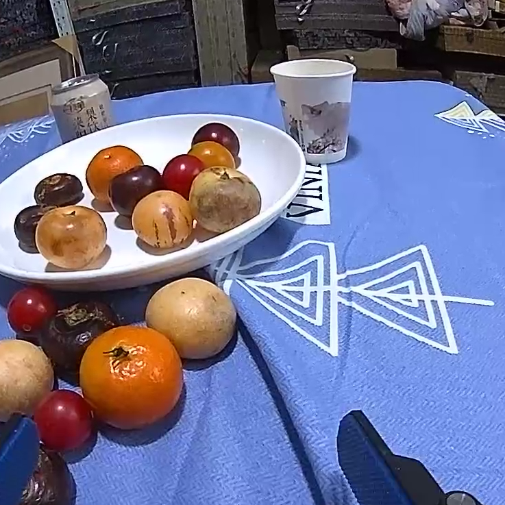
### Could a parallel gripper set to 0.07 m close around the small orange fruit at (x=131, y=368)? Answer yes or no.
Yes.

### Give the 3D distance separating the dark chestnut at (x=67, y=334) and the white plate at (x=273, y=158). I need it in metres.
About 0.21 m.

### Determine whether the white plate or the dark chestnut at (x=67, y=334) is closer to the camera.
That's the dark chestnut.

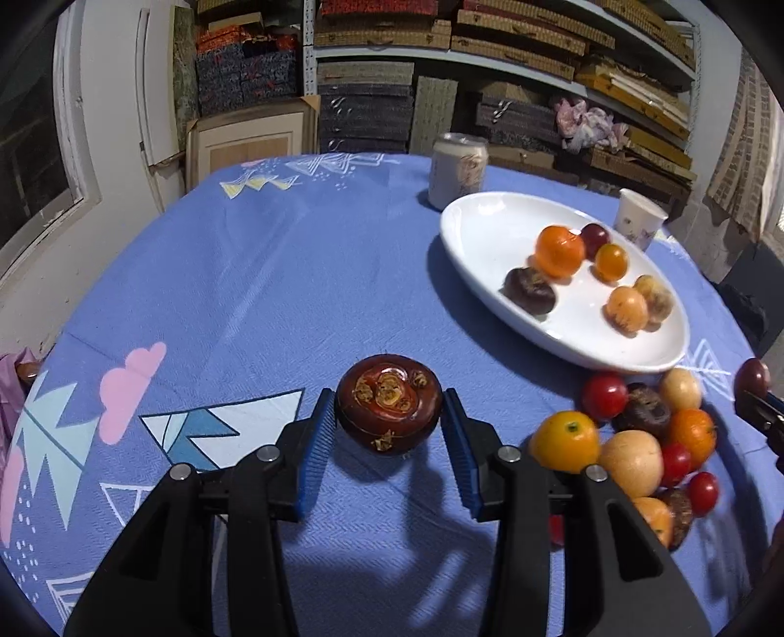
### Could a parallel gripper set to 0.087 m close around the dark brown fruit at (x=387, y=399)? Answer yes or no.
Yes.

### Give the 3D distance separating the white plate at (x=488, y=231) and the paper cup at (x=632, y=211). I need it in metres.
About 0.20 m.

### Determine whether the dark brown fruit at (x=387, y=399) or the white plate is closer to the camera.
That's the dark brown fruit.

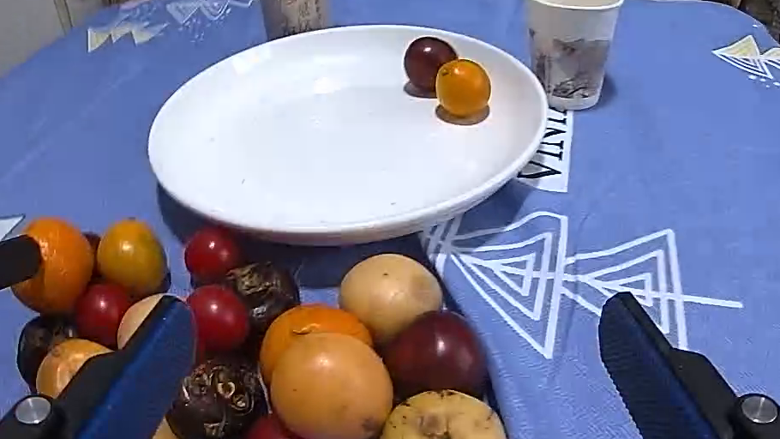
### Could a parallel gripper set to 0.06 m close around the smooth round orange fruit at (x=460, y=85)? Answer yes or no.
Yes.

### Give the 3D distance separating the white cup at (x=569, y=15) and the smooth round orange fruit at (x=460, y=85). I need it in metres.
About 0.09 m.

